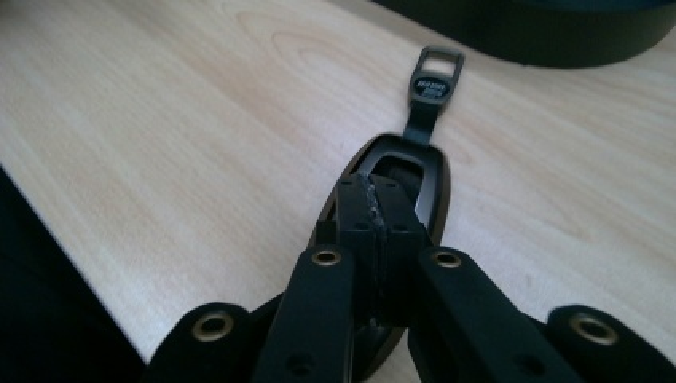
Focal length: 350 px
(1) How far from the dark oval key fob at (x=399, y=171) is the point at (x=437, y=138)? I need it in mm.
Solution: 36
(2) Estimate the camera's range to the dark oval key fob at (x=399, y=171). I need it in mm.
Solution: 127
(3) What's the camera depth reading for the pale wooden table at (x=158, y=120)? I need it in mm.
Solution: 162
